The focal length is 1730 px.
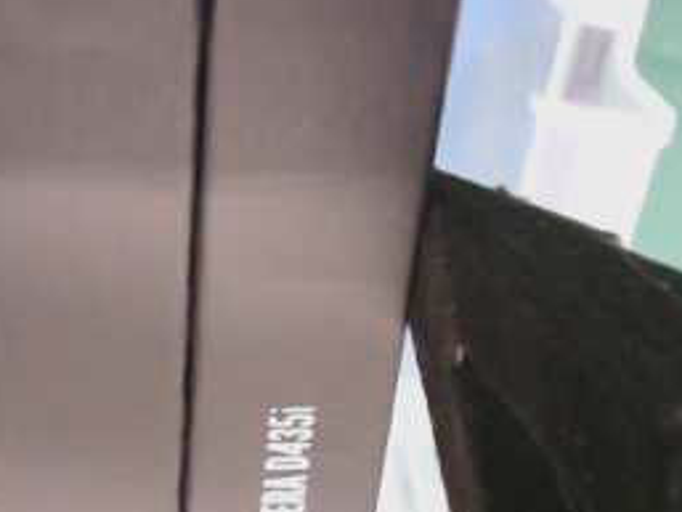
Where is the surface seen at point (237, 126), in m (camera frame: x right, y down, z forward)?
(-0.008, -0.010, 0.131)

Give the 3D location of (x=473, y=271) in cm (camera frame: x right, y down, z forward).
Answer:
(1.0, 0.1, 13.2)

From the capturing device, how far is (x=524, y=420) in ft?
0.411

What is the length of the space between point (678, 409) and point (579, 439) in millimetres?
15

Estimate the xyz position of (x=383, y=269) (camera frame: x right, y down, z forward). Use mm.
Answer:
(3, 1, 144)

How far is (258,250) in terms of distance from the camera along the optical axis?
0.141 metres

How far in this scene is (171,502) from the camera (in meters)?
0.169

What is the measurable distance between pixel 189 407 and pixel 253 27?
0.151 ft

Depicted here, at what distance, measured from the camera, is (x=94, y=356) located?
0.150m

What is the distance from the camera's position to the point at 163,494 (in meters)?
0.168

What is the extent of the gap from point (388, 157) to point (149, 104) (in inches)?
0.76

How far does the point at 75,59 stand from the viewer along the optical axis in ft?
0.410

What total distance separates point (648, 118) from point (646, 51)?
0.504 feet

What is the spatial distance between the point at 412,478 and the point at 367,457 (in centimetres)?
22.3

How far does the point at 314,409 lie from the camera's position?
159 mm

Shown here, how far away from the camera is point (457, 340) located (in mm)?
138

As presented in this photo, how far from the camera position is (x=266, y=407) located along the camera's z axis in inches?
6.22

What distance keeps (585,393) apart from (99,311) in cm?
5.0
